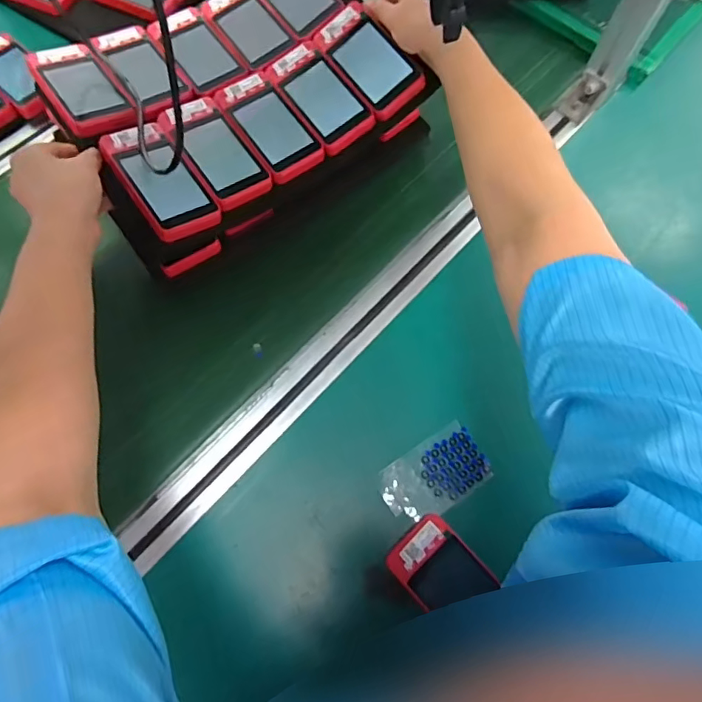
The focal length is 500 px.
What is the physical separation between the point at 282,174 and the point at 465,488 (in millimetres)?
350

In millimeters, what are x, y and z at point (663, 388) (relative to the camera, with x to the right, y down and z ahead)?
(154, 18, 244)

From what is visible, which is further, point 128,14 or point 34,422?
point 128,14

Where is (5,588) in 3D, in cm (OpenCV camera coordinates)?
(-15.4, 10.6, 22.2)

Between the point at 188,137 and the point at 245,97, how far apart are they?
0.073 m

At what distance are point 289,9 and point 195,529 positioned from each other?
547 mm

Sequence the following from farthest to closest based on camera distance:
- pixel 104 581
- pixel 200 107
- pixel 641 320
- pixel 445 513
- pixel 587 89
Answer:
pixel 587 89 → pixel 200 107 → pixel 445 513 → pixel 641 320 → pixel 104 581

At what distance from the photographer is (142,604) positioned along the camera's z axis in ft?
0.859

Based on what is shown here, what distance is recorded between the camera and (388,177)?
1.946 feet

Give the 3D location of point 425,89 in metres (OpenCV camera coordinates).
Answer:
(0.075, -0.266, 0.504)

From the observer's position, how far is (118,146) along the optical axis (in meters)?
0.463

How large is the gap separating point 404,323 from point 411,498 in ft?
0.578

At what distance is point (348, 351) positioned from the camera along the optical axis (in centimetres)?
51.3

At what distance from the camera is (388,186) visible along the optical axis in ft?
1.946

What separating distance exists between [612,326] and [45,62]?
0.575m

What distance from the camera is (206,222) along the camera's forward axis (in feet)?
1.539

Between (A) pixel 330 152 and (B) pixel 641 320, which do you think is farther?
(A) pixel 330 152

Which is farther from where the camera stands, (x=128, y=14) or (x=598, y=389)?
(x=128, y=14)

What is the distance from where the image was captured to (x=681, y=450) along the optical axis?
0.726 ft

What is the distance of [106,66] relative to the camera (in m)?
0.493

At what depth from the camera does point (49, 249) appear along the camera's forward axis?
34.2 cm

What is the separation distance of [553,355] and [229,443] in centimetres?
30.6

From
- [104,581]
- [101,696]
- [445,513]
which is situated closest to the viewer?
[101,696]
